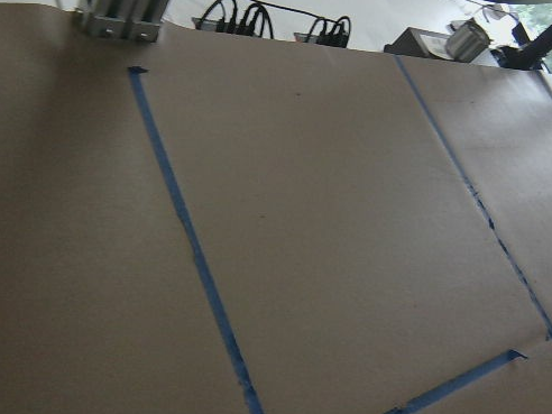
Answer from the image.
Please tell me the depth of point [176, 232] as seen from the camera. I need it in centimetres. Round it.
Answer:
around 40 cm
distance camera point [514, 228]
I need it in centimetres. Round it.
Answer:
around 66 cm
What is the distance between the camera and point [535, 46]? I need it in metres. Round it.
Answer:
around 1.09 m
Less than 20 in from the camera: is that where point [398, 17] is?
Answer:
no
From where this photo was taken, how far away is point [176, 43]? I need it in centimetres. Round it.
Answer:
around 50 cm
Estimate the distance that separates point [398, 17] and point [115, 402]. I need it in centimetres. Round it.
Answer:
around 93 cm
